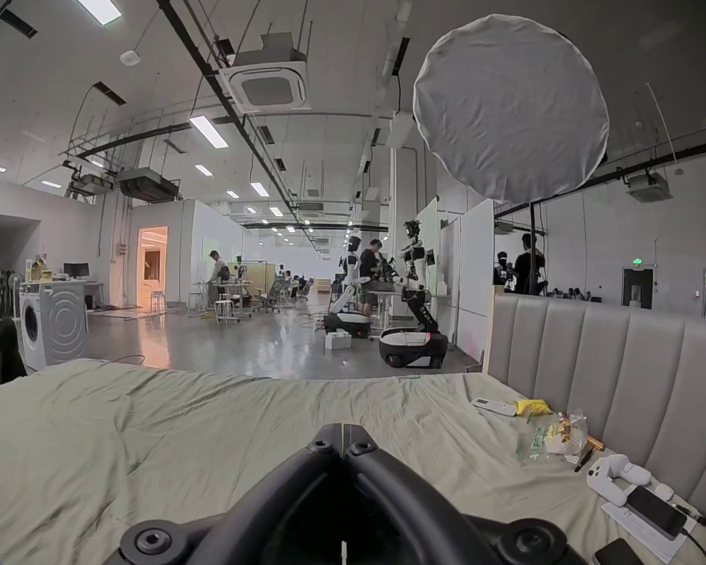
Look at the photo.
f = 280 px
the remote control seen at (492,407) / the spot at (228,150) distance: 24.8 feet
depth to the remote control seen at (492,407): 2.4 feet
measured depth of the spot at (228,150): 20.3 feet
